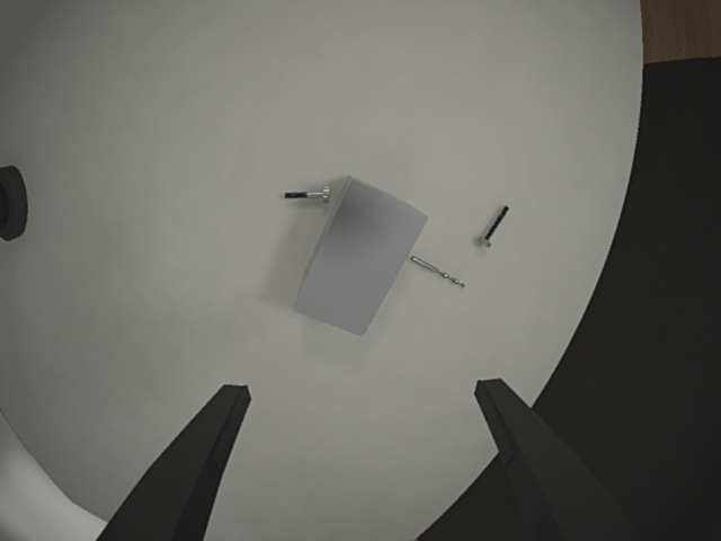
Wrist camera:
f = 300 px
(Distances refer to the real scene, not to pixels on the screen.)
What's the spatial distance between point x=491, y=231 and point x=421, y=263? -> 0.064 meters
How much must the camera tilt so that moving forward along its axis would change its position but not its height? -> 69 deg
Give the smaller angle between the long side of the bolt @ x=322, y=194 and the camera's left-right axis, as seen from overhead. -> 1 deg
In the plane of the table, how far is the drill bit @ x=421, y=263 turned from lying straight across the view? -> 28 deg
